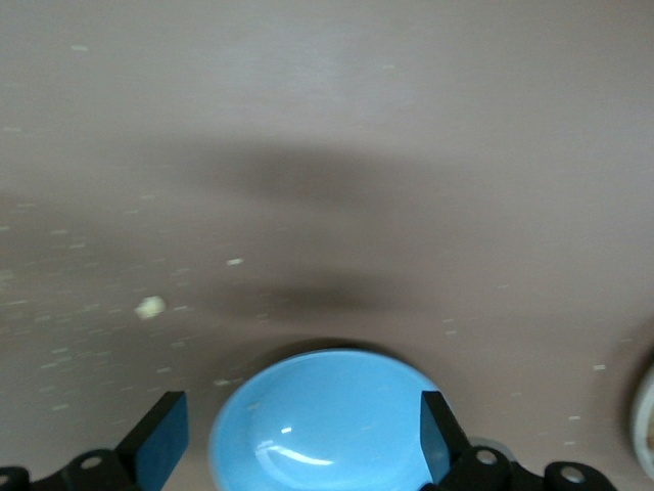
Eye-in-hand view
Along the camera's viewing axis, the point at 620,391 is 348 mm out.
From where the picture was taken, the point at 188,340 is about 312 mm away.
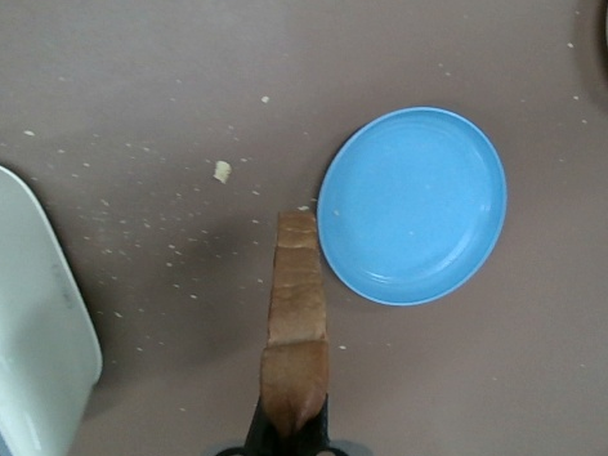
Along the camera's viewing axis, the point at 54,111 is 414 mm out.
From where the picture was taken, the point at 151,191 is about 447 mm away.
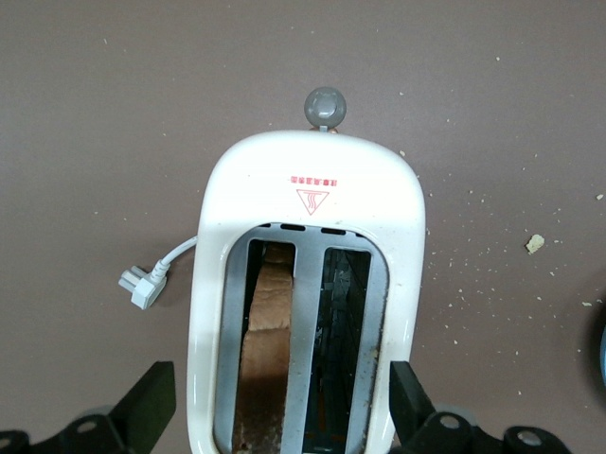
Along the camera's viewing axis, the point at 525,35 is 331 mm out.
From where the picture was taken, the point at 250,151 is about 192 mm away.
